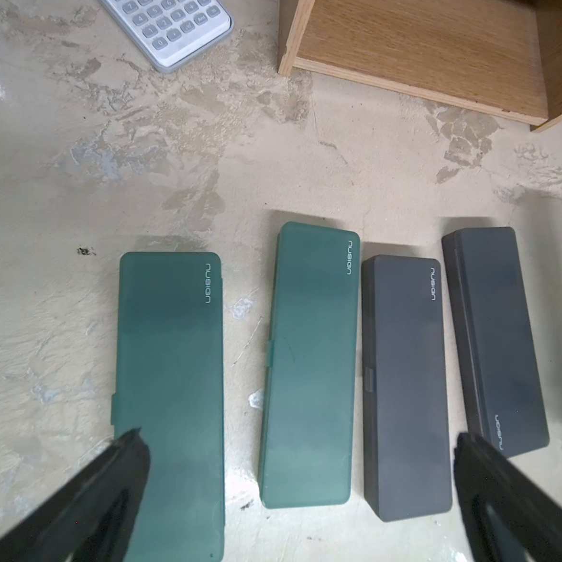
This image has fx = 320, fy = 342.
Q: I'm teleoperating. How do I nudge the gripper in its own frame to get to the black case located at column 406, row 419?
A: Right 82 millimeters / down 131 millimeters / forward 116 millimeters.
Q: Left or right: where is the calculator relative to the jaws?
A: Left.
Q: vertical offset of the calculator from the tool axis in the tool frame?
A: Up 138 millimeters.
